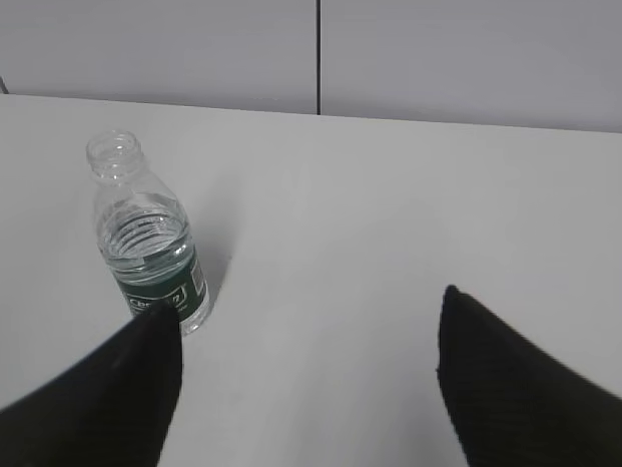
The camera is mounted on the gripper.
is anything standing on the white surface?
yes, there's a clear bottle on it.
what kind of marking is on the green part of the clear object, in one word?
lettering
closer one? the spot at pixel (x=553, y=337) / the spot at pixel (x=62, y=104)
The spot at pixel (x=553, y=337)
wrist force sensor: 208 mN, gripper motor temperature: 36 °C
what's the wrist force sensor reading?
the wrist force sensor reads 208 mN.
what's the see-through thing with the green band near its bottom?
a plastic bottle
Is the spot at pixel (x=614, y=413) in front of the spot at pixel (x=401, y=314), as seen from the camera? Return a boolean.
True
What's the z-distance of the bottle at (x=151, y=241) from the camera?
12.5 in
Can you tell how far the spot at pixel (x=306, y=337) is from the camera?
15.4 in
